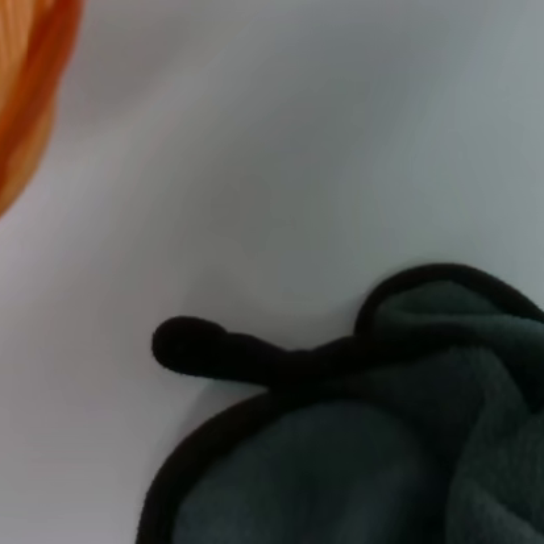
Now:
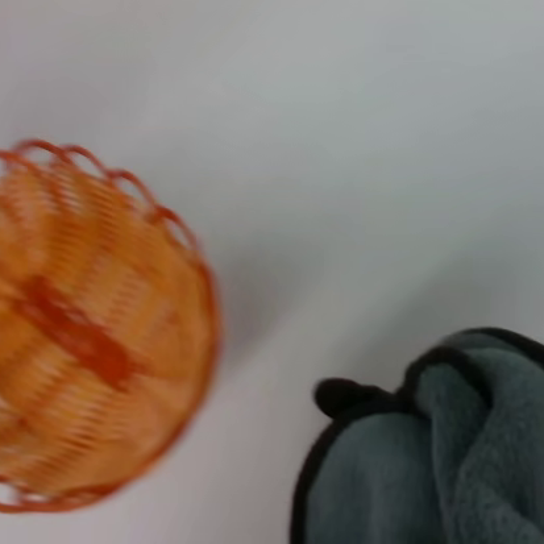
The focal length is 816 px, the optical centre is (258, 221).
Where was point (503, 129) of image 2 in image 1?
out of view
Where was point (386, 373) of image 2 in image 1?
[351, 157]
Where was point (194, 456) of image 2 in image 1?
[8, 269]
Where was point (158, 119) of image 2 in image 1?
out of view
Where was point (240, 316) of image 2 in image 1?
[106, 38]
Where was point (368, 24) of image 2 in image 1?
out of view
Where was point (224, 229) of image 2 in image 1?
out of view
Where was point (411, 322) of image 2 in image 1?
[400, 77]
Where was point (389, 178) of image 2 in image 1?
out of view
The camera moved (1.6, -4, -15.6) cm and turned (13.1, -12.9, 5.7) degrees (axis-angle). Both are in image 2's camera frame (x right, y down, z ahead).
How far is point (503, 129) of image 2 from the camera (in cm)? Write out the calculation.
Same point in image 1: out of view, so can't triangulate
Depth ≈ 38.5 cm
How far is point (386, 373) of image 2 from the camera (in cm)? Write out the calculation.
Same point in image 1: (351, 157)
Lens distortion: small
Corrected for the turn = (351, 157) rotated by (-13.1, 12.9, -5.7) degrees = (550, 328)
Shift in x = 550 - 386 = 164 px
Pixels from centre = 550 - 258 = 292 px
Depth = (focal length × move right - pixels from centre × move ahead) / shift = (816 × 1.6 - 292 × (-15.6)) / 164 = (1305.6 - (-4555.2)) / 164 = 5860.8 / 164 = 35.7 cm
